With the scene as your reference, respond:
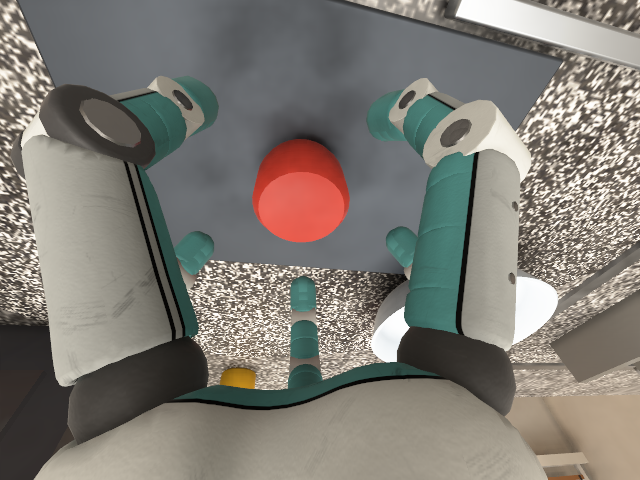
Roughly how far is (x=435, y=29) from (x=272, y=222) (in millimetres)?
126

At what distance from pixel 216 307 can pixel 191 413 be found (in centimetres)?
27.8

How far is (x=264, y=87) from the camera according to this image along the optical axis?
0.439ft

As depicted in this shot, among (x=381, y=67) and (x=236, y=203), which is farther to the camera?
(x=236, y=203)

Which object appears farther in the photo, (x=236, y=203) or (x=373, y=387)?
(x=236, y=203)

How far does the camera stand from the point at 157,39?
0.118m

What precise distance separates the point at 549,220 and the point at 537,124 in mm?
107

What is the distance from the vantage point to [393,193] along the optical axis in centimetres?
18.4

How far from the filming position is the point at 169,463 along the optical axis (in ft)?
0.095

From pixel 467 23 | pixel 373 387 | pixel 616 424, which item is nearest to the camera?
pixel 373 387

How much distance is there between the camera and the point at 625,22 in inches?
5.40

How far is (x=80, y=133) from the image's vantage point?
4.5cm

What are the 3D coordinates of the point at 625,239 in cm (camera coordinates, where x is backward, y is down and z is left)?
(-25.8, -0.1, -31.1)

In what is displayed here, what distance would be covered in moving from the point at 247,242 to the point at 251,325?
0.157 metres

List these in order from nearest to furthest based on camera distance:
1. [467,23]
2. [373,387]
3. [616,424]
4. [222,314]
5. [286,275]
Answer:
[373,387]
[467,23]
[286,275]
[222,314]
[616,424]

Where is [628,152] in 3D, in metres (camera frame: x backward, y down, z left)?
(-0.191, -0.066, -0.232)

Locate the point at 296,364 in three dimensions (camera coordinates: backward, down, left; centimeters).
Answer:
(-14.6, 7.1, 1.3)

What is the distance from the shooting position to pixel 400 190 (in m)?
0.183

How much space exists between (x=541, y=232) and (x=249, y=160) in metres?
0.273

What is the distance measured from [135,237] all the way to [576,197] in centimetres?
30.7

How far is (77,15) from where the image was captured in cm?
11.1

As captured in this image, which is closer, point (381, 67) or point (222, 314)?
point (381, 67)

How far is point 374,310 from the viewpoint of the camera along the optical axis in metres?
0.316
